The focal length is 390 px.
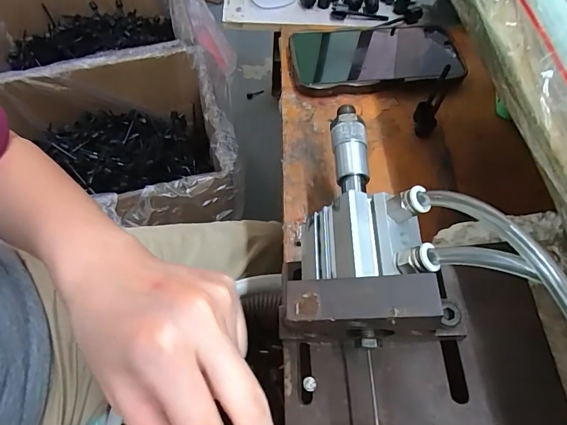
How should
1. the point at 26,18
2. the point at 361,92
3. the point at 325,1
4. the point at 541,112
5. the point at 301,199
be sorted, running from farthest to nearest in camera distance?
the point at 26,18, the point at 325,1, the point at 361,92, the point at 301,199, the point at 541,112

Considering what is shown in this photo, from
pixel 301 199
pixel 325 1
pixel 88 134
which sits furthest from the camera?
pixel 88 134

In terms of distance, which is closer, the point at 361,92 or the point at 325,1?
the point at 361,92

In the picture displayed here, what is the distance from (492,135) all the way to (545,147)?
0.20 metres

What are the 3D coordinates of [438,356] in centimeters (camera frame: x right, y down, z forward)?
(8.8, 8.1, 23.4)

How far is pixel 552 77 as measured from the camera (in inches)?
7.91

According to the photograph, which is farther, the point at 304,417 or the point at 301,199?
the point at 301,199

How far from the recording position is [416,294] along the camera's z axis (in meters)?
0.18

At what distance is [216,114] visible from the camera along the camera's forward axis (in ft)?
2.26

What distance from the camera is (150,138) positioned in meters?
0.81

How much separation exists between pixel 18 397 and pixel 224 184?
39.5 centimetres

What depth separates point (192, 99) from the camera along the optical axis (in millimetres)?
821

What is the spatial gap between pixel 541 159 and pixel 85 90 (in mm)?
788

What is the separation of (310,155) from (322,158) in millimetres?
12

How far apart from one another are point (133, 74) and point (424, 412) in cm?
73.2

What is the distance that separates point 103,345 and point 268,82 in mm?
1256

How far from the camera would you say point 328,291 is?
19.6 centimetres

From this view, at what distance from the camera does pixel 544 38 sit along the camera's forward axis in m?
0.21

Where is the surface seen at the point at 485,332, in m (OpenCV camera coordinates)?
(0.112, 0.067, 0.231)

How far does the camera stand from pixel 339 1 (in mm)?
427

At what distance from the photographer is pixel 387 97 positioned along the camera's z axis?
0.37 meters

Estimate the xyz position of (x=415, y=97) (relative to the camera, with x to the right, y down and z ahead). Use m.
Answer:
(0.123, -0.108, 0.371)
